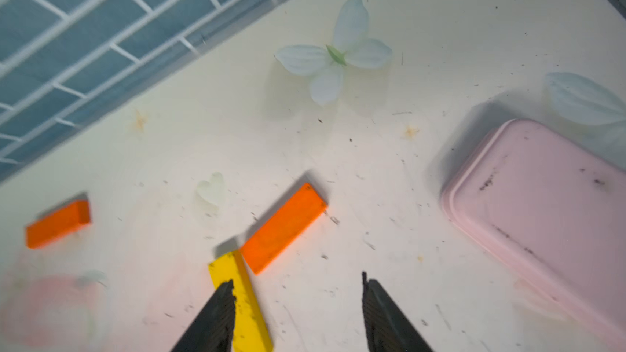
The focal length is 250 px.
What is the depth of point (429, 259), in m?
0.203
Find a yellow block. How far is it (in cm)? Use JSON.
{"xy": [253, 346], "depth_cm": 21.5}
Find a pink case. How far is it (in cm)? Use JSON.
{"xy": [539, 201], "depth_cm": 16.7}
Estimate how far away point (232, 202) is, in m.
0.263
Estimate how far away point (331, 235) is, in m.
0.228
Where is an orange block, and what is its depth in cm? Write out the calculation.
Location: (304, 205)
Opposite edges: (247, 262), (317, 194)
Size in pixels = √((317 - 247)² + (262 - 194)²) = 98 px
Actual size ≈ 8.9 cm
Depth = focal length · actual size / size in pixels = 250 · 8.9 / 98 = 22.7 cm
